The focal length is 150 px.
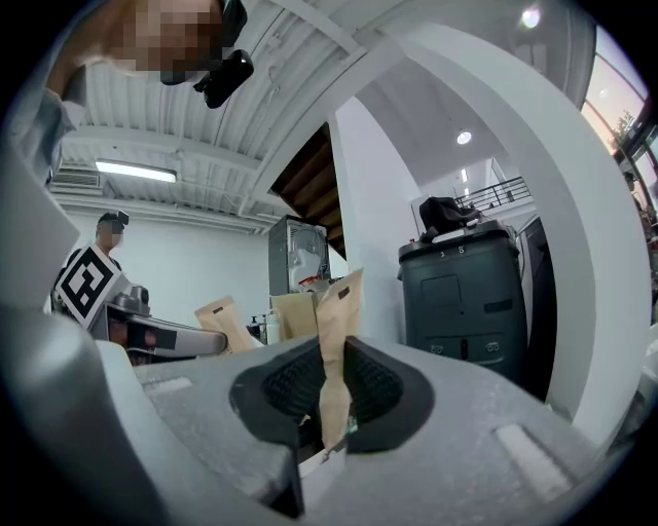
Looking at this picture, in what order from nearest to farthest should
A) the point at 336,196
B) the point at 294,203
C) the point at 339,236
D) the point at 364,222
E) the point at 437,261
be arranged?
the point at 437,261
the point at 364,222
the point at 336,196
the point at 294,203
the point at 339,236

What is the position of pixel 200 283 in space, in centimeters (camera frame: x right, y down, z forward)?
(-234.8, 46.0, 225.0)

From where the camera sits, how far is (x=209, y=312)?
0.15 m

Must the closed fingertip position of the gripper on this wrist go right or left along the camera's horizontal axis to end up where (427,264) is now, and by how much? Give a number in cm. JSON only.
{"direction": "right", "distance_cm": 42.0}

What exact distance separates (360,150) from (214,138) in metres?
1.69

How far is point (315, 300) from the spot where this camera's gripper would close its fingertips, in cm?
61.9

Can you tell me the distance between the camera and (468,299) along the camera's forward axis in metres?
0.49

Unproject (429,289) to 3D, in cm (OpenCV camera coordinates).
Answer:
(41.7, 14.0, 60.9)

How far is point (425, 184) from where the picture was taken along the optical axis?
5.41 meters

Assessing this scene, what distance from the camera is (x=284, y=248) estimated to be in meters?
1.54

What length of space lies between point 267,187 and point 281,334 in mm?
1946

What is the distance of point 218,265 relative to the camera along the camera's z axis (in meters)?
2.53

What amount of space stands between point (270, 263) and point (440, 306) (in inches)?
66.15

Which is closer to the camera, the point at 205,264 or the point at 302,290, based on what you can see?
the point at 302,290

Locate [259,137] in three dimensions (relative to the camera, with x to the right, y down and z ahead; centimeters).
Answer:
(-86.1, -140.1, 144.5)

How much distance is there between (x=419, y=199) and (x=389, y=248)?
1.26m

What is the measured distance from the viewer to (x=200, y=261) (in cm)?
232.8

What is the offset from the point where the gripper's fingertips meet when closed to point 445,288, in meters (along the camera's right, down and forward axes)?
(0.471, 0.076, 0.450)

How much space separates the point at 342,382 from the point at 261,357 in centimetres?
7.3

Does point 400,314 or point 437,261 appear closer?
point 437,261

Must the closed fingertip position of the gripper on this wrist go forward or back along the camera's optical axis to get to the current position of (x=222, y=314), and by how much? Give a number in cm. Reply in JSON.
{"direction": "forward", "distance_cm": 4.8}

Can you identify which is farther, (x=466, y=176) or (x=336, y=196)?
(x=466, y=176)

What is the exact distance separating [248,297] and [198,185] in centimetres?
215.0

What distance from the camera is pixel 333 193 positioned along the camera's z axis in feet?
6.77

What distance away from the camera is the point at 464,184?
4489 millimetres

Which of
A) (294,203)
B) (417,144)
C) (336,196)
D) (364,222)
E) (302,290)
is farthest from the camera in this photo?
(417,144)

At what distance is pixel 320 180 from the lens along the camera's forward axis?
76.21 inches
